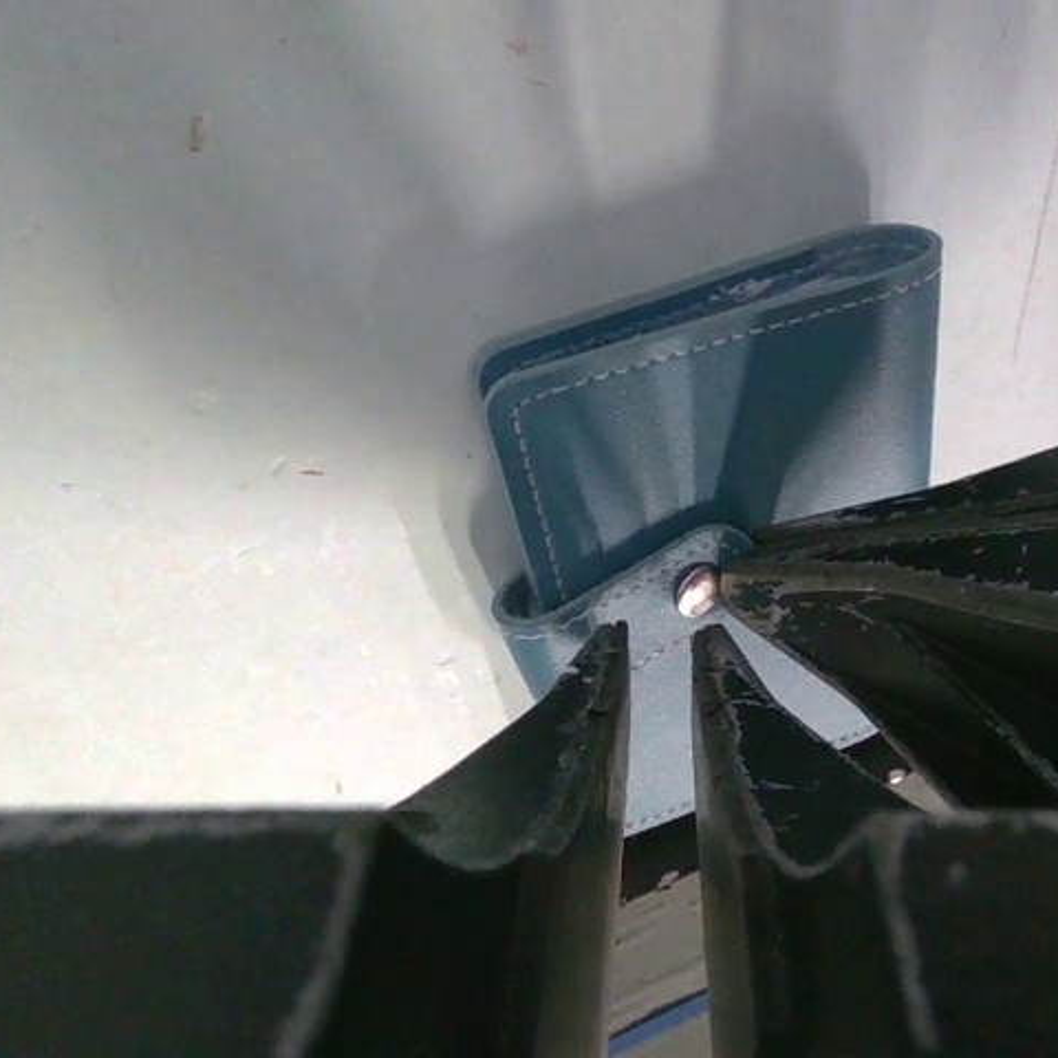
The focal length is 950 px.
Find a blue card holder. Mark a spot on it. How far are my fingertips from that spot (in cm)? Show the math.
Where the fingertips would meet: pixel (657, 652), depth ≈ 14.9 cm
Blue card holder: pixel (710, 413), depth ≈ 14.6 cm
Ahead = object depth − fingertip depth = 14.6 − 14.9 = -0.3 cm
Right of the fingertips ≈ 0.8 cm
Down from the fingertips ≈ -3.7 cm
Straight-line distance = √(ahead² + right² + down²) = √((-0.3)² + 0.8² + (-3.7)²) = 3.8 cm
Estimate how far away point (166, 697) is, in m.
0.145
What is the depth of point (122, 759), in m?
0.147
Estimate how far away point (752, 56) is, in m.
0.132
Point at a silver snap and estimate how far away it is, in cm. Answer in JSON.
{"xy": [697, 594], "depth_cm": 15.8}
